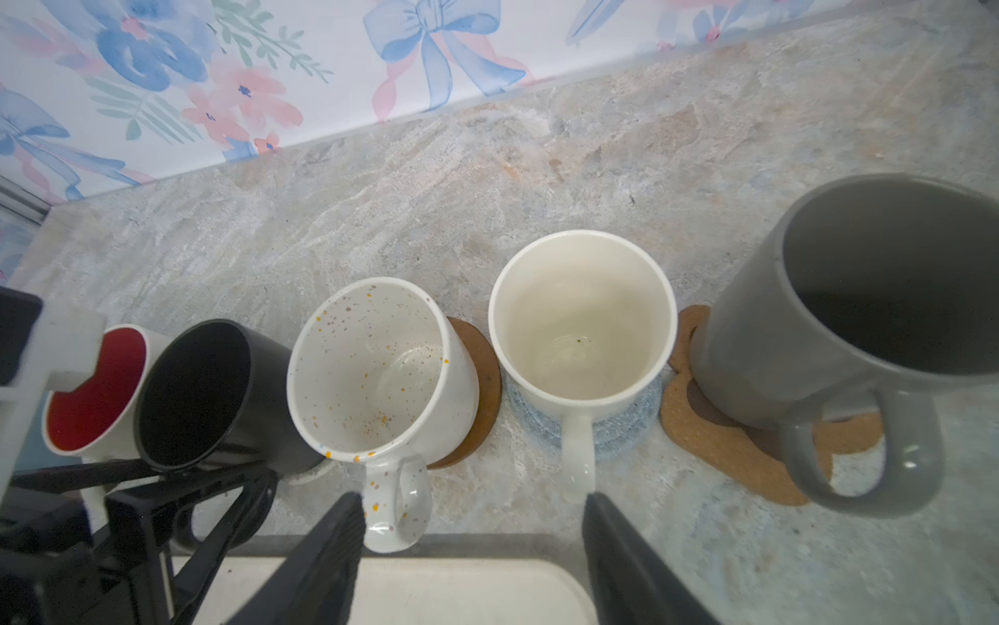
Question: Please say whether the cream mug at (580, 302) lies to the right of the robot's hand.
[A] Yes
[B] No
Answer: A

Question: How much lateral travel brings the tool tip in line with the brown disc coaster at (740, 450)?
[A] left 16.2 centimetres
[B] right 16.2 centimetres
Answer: B

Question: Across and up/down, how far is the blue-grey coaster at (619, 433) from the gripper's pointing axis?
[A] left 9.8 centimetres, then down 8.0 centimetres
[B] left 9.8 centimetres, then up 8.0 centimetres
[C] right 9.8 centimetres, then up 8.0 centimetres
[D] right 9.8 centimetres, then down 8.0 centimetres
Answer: D

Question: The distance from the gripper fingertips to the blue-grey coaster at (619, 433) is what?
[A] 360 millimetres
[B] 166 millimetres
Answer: B

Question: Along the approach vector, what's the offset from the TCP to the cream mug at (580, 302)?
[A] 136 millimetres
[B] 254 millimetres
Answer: A

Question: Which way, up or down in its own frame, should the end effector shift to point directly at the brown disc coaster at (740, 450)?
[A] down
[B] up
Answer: A

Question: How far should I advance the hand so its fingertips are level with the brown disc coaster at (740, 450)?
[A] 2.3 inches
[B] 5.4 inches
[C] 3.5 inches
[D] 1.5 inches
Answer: C

